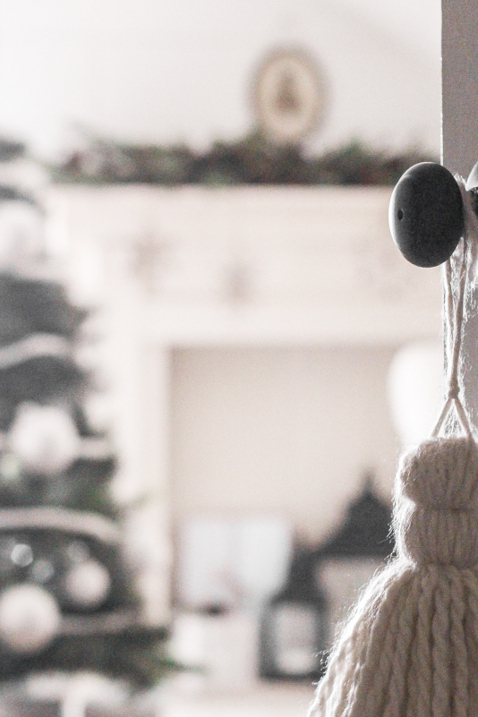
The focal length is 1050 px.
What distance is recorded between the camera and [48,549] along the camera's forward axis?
2.35m

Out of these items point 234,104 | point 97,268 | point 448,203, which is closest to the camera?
point 448,203

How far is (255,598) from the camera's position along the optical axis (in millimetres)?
3812

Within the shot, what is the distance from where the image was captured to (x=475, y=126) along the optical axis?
481 millimetres

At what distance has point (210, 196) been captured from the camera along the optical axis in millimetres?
3575

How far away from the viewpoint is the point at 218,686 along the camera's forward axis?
12.0 feet

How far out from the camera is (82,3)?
3.80 meters

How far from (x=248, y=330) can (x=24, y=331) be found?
1438mm

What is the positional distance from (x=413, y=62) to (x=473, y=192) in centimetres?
355

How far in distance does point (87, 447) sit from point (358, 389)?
5.76 feet

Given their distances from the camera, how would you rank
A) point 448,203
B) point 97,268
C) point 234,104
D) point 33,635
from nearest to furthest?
point 448,203 → point 33,635 → point 97,268 → point 234,104

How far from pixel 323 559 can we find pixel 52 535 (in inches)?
64.3

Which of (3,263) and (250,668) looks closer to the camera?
(3,263)

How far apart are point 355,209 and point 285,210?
241 mm

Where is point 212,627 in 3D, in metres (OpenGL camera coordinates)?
(-0.09, -0.92, -3.62)

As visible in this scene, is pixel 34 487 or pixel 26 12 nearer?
pixel 34 487

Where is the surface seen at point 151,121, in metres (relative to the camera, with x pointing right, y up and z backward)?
(-0.31, 0.84, -3.78)

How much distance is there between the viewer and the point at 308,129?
377 cm

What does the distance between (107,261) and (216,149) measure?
1.74ft

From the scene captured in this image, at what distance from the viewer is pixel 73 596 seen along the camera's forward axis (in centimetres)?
236

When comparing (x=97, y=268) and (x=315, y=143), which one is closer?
(x=97, y=268)

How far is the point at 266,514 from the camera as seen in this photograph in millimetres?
3878

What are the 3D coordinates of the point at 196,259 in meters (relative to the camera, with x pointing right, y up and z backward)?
(-0.15, 0.34, -3.62)
